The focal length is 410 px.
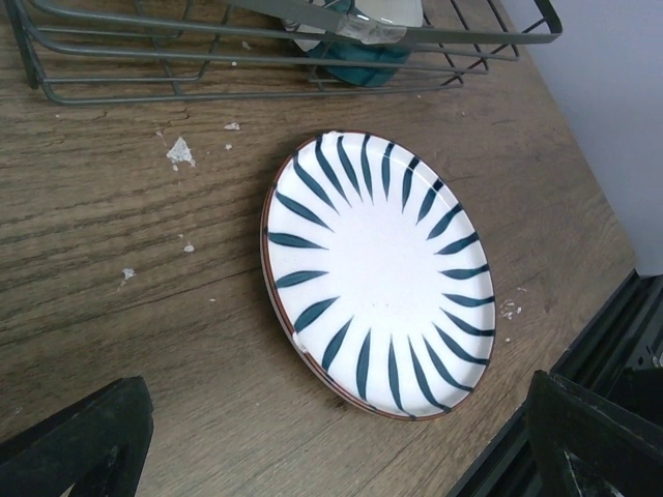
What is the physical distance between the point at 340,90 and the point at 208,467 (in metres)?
0.282

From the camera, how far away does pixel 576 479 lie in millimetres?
78

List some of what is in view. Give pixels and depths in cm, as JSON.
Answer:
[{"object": "rack", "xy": [259, 56], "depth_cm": 29.4}, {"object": "small bowl", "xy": [363, 75], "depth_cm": 31.3}]

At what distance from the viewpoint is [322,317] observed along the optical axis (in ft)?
0.783

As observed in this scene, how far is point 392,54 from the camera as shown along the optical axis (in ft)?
0.985

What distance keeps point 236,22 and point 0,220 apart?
207mm

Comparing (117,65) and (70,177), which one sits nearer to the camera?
(70,177)

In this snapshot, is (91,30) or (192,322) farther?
(91,30)

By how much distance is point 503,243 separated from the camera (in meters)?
0.398

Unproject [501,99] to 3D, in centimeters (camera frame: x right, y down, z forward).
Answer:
(21.3, -19.5, 51.5)

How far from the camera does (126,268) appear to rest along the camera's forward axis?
195mm

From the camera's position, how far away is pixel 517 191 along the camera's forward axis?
0.453 metres

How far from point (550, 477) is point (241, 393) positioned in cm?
15.5

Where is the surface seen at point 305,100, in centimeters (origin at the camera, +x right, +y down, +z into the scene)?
(-2.3, -11.4, 30.6)

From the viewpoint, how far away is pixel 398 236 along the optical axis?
0.301 meters

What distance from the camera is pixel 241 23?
29.5 cm

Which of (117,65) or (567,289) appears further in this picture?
(567,289)

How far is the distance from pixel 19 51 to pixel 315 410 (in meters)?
0.239
